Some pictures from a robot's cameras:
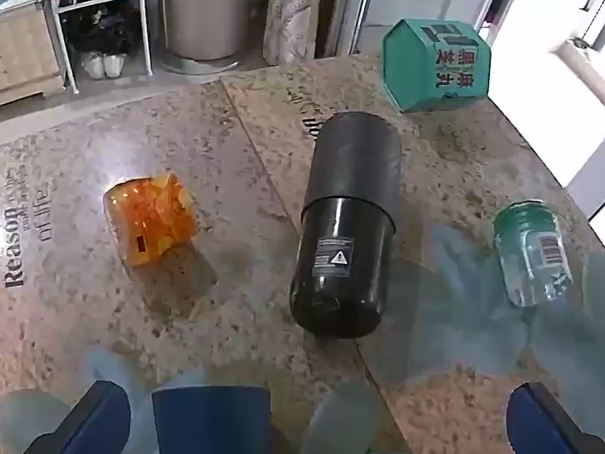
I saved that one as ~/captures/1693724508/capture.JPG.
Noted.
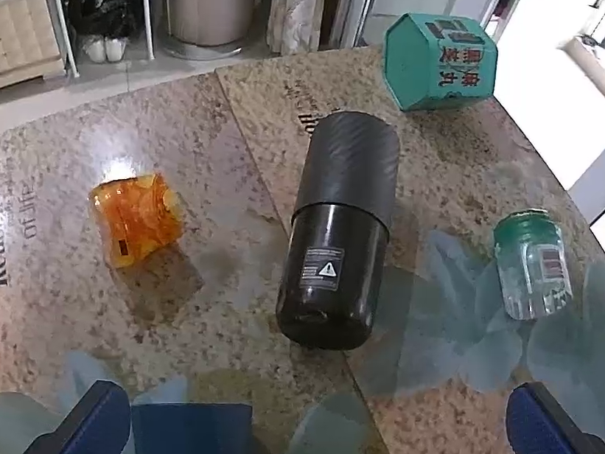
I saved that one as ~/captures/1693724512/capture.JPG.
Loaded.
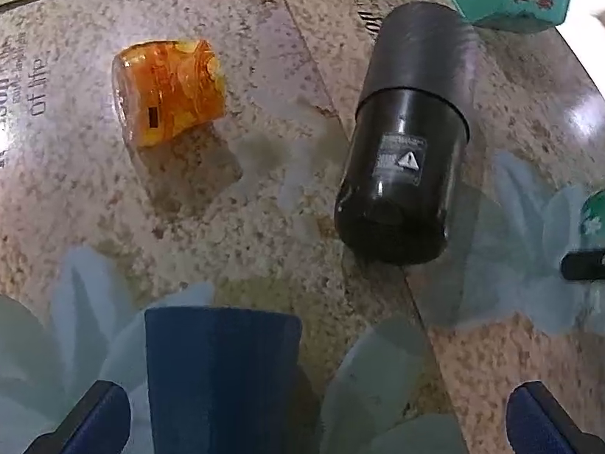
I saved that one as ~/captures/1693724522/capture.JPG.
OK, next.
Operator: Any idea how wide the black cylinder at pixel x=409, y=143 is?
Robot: ~2.6 inches.
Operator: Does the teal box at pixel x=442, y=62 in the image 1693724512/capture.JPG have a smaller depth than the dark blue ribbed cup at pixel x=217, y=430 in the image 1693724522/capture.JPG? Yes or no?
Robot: No.
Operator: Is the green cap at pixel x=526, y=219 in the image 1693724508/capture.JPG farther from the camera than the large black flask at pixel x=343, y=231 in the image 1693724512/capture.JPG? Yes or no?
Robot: Yes.
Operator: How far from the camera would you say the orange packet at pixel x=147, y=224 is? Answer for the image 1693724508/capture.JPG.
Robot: ~11.9 inches.
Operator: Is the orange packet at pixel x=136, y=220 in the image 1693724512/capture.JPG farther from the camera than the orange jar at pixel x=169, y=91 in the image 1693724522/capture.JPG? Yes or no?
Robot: Yes.
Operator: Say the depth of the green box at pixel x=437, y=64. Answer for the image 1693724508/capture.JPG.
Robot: ~16.4 inches.
